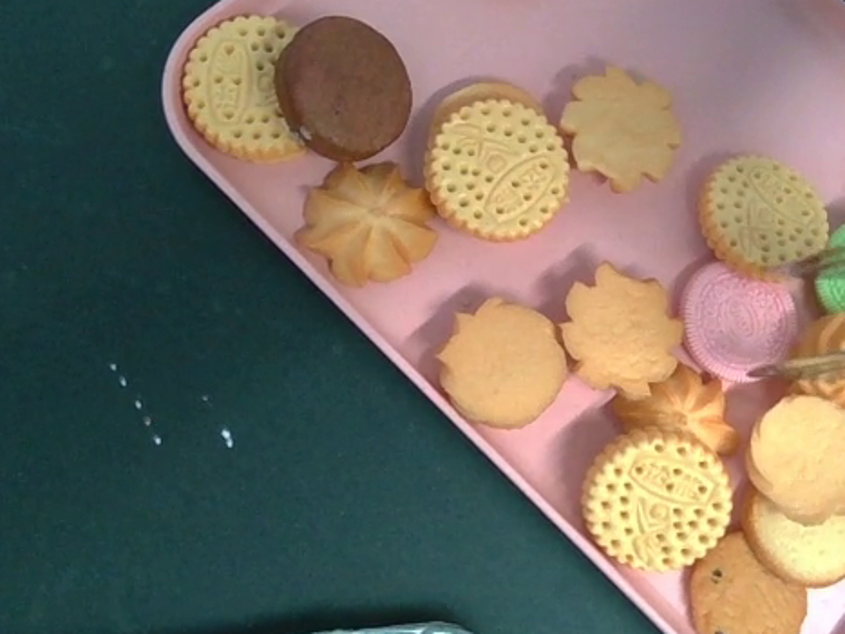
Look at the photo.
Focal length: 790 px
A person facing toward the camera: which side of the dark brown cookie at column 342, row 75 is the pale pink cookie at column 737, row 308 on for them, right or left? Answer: left
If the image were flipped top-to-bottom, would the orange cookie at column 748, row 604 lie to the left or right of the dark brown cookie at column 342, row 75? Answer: right
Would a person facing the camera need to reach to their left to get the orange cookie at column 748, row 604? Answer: yes
